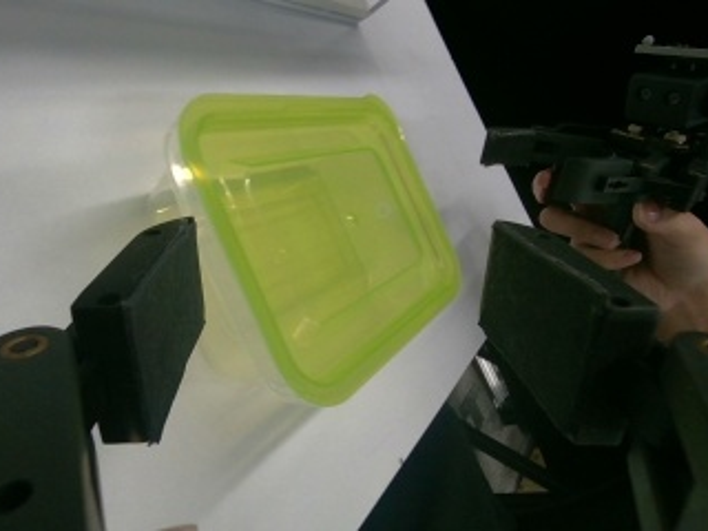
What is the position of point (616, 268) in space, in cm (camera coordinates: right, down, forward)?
(17.7, 0.2, 34.2)

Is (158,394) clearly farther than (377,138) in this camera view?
No

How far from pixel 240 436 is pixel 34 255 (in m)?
0.10

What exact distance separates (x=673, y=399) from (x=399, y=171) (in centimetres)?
19.3

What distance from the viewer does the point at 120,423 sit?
0.247ft

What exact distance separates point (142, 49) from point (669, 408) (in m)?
0.22

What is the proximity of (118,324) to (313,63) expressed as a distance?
286mm

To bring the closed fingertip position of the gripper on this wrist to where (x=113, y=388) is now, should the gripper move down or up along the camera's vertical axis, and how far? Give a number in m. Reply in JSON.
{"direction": "down", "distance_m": 0.024}

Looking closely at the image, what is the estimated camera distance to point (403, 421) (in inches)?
10.37

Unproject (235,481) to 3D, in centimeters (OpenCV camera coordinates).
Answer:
(-4.3, 7.9, 17.1)

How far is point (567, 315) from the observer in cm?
9.0

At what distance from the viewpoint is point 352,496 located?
21.5cm

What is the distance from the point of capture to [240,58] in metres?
0.26

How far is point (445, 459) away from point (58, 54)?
0.34 m

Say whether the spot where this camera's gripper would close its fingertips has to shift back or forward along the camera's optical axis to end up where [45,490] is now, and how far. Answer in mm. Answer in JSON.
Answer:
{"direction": "back", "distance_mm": 62}

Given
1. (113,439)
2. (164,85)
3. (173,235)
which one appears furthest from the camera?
(164,85)

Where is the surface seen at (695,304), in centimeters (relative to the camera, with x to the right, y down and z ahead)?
(23.3, 2.7, 34.8)

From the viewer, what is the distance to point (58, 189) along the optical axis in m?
0.15

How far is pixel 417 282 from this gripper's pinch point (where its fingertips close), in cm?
12.8

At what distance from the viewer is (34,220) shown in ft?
0.48

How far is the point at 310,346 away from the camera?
0.16m

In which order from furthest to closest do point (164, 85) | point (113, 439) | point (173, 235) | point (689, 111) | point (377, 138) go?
point (689, 111) > point (377, 138) > point (164, 85) > point (173, 235) > point (113, 439)

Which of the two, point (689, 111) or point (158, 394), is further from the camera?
point (689, 111)

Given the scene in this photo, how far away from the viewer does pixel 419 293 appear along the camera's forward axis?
22.7 centimetres

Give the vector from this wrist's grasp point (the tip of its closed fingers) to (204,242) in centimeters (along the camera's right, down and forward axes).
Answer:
(-4.1, -0.3, 3.7)

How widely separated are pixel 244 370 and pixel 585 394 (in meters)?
0.14

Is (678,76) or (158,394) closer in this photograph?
(158,394)
